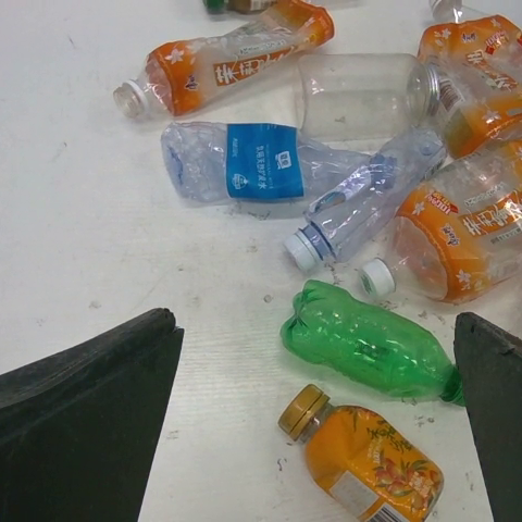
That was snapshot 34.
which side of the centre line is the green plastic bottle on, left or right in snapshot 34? right
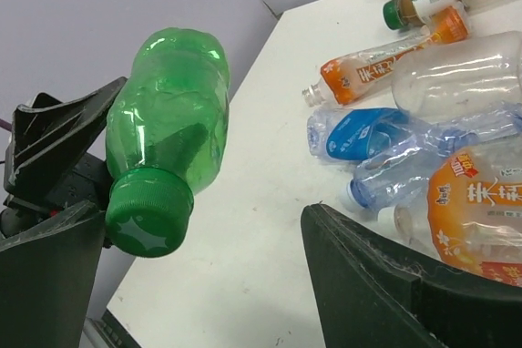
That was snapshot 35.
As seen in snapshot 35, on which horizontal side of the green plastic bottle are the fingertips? right
